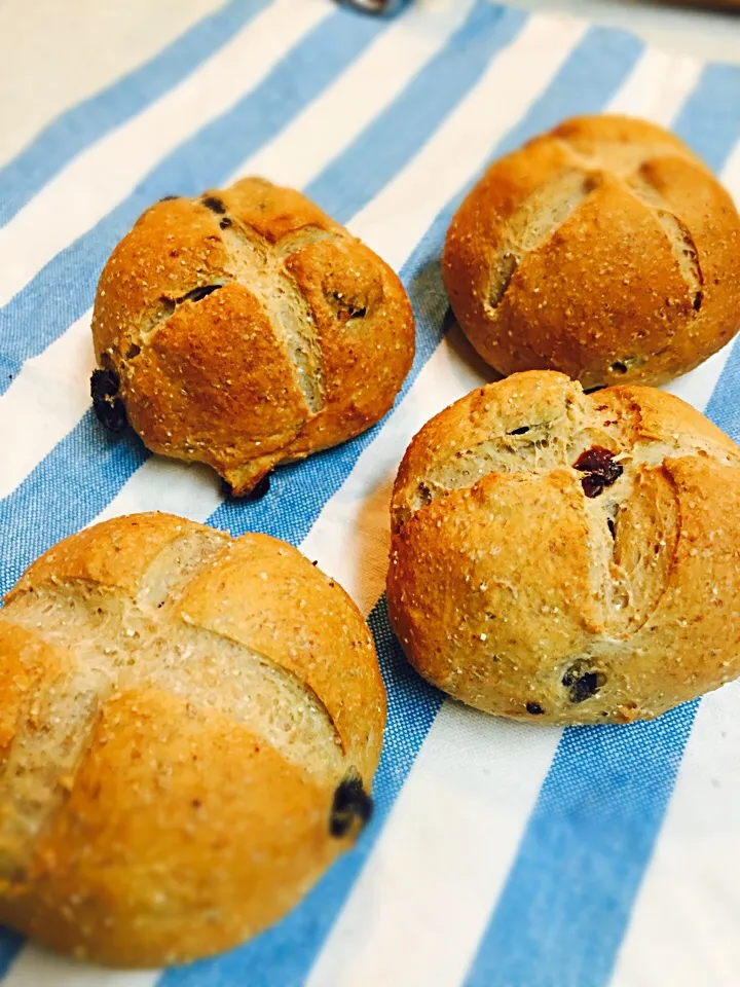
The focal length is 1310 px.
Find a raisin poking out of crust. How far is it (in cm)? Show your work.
Location: (349, 806)
Edges: (339, 837), (359, 776)
Apparent size = √((359 − 339)² + (837 − 776)²) = 64 px
Real size ≈ 1.4 cm
Depth = focal length × real size ÷ apparent size = 1310 × 1.4 ÷ 64 = 28.7 cm
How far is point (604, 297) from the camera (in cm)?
35.5
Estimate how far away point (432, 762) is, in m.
0.316
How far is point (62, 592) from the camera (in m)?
0.301
